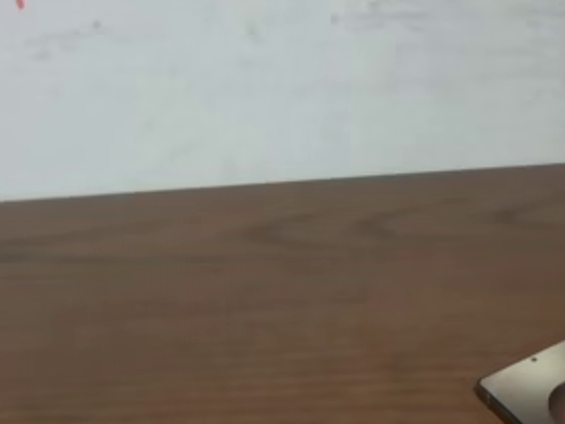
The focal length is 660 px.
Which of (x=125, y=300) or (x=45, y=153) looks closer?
(x=125, y=300)

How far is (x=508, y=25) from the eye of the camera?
55.0 centimetres

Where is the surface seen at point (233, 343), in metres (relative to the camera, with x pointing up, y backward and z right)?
(-0.079, -0.403, -0.028)

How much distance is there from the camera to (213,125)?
1.953ft

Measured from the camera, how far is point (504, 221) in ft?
1.667

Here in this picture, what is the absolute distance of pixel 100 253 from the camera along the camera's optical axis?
1.712ft

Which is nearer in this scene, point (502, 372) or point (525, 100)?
point (502, 372)

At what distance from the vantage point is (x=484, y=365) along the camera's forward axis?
1.170ft

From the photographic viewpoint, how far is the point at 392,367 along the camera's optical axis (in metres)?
0.365

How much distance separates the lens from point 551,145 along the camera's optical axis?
1.941 feet

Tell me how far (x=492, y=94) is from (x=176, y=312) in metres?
0.333

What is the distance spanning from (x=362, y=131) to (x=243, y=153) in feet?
0.348

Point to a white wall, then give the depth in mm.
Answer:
(396, 27), 555 mm

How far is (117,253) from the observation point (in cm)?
52.0

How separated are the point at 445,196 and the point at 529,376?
0.808 feet

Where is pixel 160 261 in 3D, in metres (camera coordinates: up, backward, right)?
(-0.037, -0.503, -0.086)

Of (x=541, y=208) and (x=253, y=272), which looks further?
(x=541, y=208)

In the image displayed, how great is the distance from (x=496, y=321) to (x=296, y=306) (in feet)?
0.421
